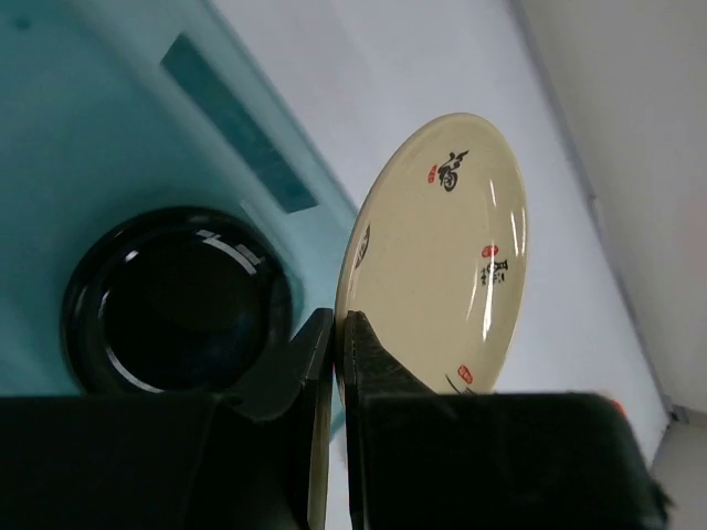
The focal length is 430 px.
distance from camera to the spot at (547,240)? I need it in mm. 559 mm
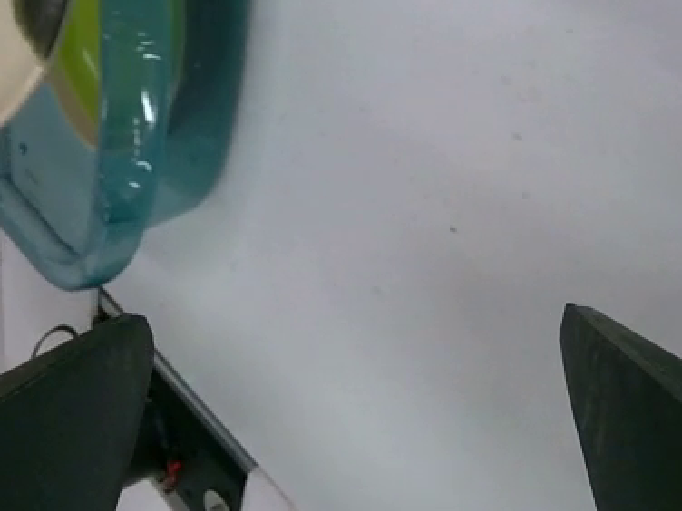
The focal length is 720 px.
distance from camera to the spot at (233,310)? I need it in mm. 416 mm
